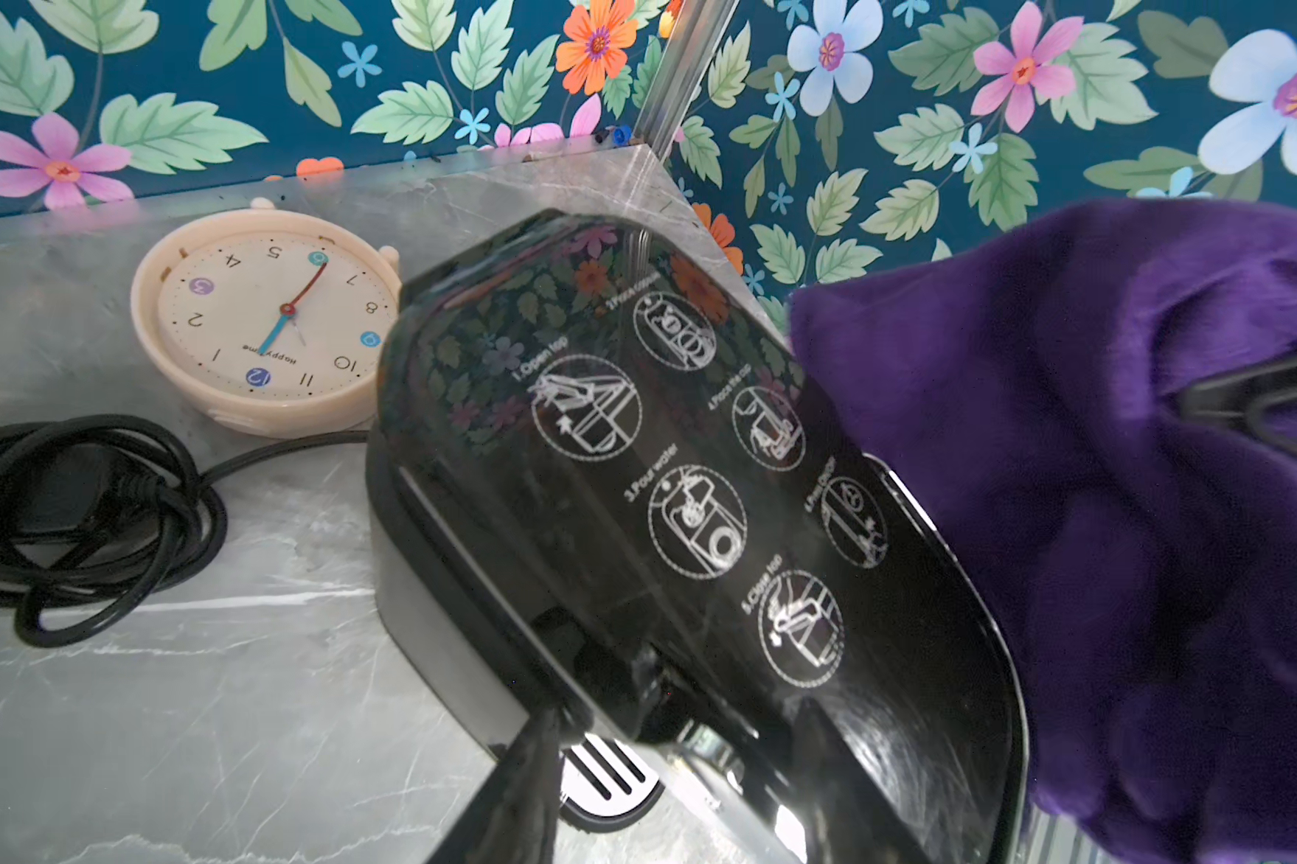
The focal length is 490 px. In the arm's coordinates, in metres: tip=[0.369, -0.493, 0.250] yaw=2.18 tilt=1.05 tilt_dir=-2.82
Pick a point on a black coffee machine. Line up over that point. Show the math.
Black coffee machine: pixel (651, 523)
Spot straight below the gripper: (685, 724)
Offset right in the picture: about -0.010 m
Offset up in the picture: about 0.034 m
Picture right, in the arm's axes = (cos(yaw), sin(yaw)) = (cos(2.18), sin(2.18)) = (-0.572, 0.820)
Picture up, in the arm's axes = (-sin(yaw), cos(yaw)) = (-0.820, -0.572)
Move = offset right * picture right + offset up * picture up = -0.010 * (-0.572, 0.820) + 0.034 * (-0.820, -0.572) = (-0.022, -0.028) m
Target = tip + move = (0.369, -0.493) + (-0.022, -0.028) = (0.347, -0.521) m
Length of the move = sqrt((-0.022)^2 + (-0.028)^2) = 0.036 m
Lined up already (within 0.02 m)? 0.036 >= 0.02, so no
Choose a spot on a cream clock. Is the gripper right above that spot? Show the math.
Cream clock: pixel (262, 293)
Spot straight below the gripper: (685, 724)
Offset right in the picture: about -0.173 m
Offset up in the picture: about 0.206 m
Picture right, in the arm's axes = (cos(yaw), sin(yaw)) = (cos(2.18), sin(2.18)) = (-0.572, 0.820)
Picture up, in the arm's axes = (-sin(yaw), cos(yaw)) = (-0.820, -0.572)
Move = offset right * picture right + offset up * picture up = -0.173 * (-0.572, 0.820) + 0.206 * (-0.820, -0.572) = (-0.070, -0.260) m
Target = tip + move = (0.369, -0.493) + (-0.070, -0.260) = (0.299, -0.753) m
Length of the move = sqrt((-0.070)^2 + (-0.260)^2) = 0.269 m
Lined up (within 0.02 m)? 0.269 >= 0.02, so no
